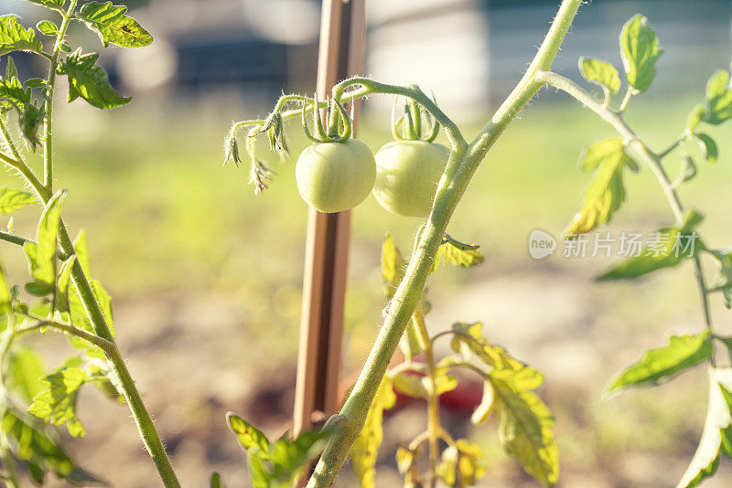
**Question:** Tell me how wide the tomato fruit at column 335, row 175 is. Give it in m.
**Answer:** around 0.040 m

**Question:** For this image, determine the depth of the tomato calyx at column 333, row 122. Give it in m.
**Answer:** around 0.440 m

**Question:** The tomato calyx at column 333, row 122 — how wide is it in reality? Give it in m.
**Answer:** around 0.028 m

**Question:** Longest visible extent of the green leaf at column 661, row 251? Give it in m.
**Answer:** around 0.052 m

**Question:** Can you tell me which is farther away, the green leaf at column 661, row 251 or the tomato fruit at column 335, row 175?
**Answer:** the tomato fruit

